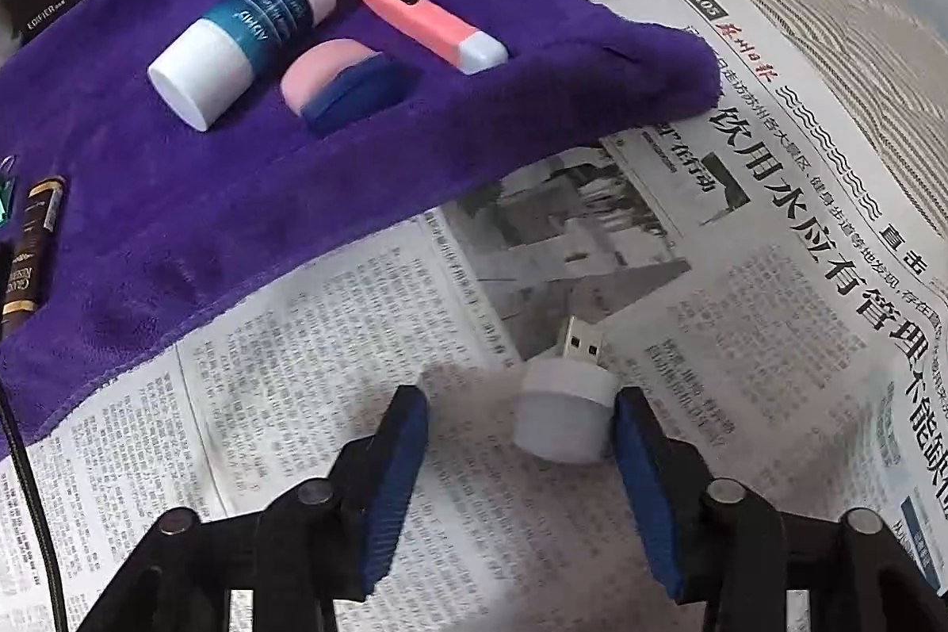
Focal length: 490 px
(1) Horizontally in the image, is the small white plug adapter seen at (563, 405) on the left or the right of the newspaper seen at (757, 273)?
Solution: Left.
(2) Horizontally in the photo, is the path from the purple towel seen at (176, 223) to the small white plug adapter seen at (563, 405) to the right or to the left?
Solution: Right.
(3) I need the newspaper seen at (757, 273) at the blue label seen at (269, 8). Do I move it left or right in the picture?
Solution: Left.
(4) To be placed on the blue label seen at (269, 8), does the purple towel seen at (176, 223) have to go down or up in the frame?
Solution: Up.
(5) Can you confirm whether the small white plug adapter seen at (563, 405) is narrower than 0.052 metres? (Y/N)
Solution: Y.
